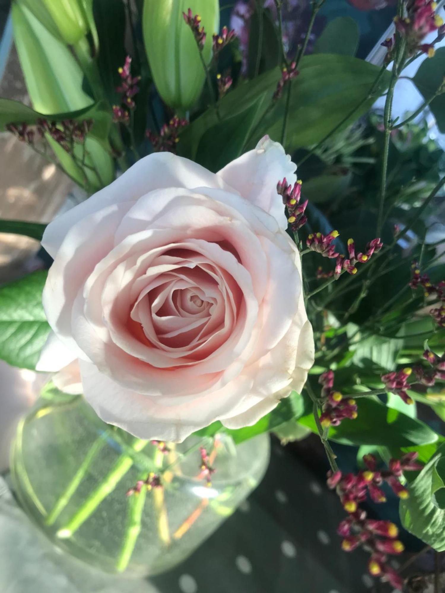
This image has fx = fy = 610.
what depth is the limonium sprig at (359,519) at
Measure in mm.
Around 190 mm.
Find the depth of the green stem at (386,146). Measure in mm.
Estimated at 208 mm.
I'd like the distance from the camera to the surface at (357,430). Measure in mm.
It's about 257 mm away.
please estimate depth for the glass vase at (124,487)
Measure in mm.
I'd say 331 mm.
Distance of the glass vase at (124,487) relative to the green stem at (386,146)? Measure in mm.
It comes to 226 mm.
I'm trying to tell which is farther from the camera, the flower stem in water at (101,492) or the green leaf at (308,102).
The farther one is the flower stem in water.
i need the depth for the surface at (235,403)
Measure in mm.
Depth: 191 mm.
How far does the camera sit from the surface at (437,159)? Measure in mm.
Estimated at 355 mm.
